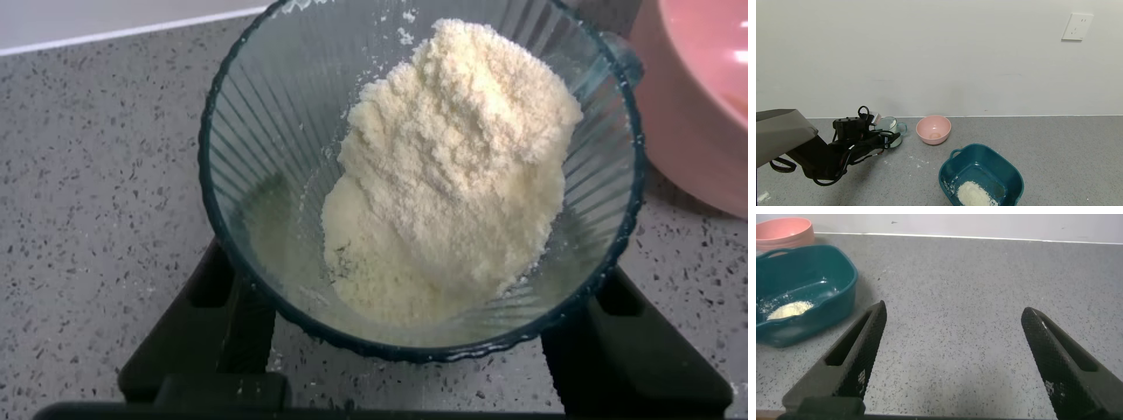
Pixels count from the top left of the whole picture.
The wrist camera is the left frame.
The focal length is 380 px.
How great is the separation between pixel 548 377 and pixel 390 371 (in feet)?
0.22

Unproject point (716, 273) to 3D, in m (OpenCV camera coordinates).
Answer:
(0.160, 0.030, 0.172)

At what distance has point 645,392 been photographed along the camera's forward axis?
6.5cm

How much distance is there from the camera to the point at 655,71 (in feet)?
0.46

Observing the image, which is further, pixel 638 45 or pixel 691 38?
pixel 691 38

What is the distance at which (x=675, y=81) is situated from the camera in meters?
0.13

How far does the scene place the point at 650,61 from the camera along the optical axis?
5.61 inches

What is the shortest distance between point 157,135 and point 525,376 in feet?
0.72

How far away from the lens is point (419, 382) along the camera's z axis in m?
0.16

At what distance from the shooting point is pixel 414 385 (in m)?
0.16

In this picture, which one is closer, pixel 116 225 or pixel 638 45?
pixel 638 45

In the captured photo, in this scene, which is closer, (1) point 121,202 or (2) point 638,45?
(2) point 638,45

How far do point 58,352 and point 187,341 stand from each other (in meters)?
0.14

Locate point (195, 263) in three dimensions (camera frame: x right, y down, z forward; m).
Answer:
(-0.082, 0.026, 0.179)

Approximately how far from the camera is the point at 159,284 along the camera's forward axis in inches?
6.92

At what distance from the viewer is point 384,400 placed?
156mm

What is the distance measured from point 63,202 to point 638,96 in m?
0.28
